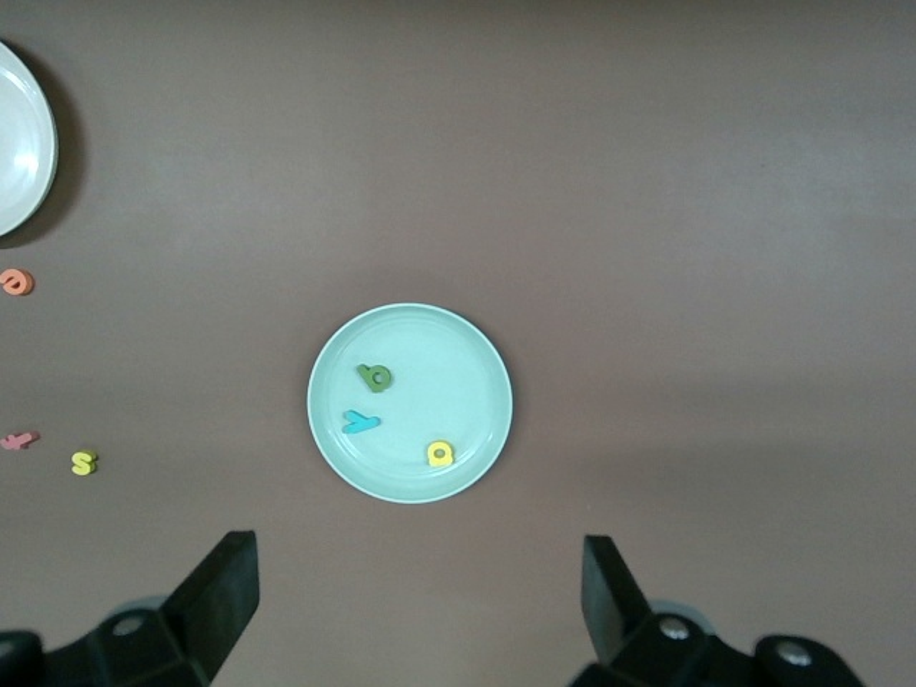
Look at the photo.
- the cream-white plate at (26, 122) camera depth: 518 millimetres
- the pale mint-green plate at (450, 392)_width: 198 millimetres
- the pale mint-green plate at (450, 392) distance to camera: 553 millimetres
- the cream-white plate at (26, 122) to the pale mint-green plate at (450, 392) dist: 476 millimetres
